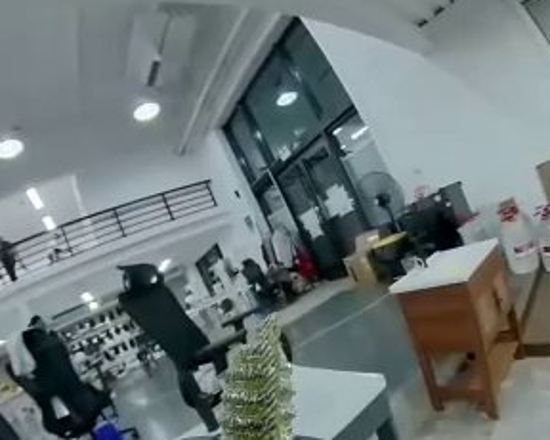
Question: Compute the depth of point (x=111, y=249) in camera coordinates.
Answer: Close to 5.34 m.

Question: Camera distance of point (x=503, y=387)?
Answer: Looks like 1.19 m.

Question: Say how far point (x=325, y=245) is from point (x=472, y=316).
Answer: My estimate is 4.20 m.

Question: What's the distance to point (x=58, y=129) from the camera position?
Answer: 4.95 m, roughly.

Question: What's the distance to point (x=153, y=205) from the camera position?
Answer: Somewhere near 6.18 m.

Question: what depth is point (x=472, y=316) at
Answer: Depth: 1.09 m.

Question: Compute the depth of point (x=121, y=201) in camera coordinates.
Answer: Point (x=121, y=201) sits about 5.87 m away.

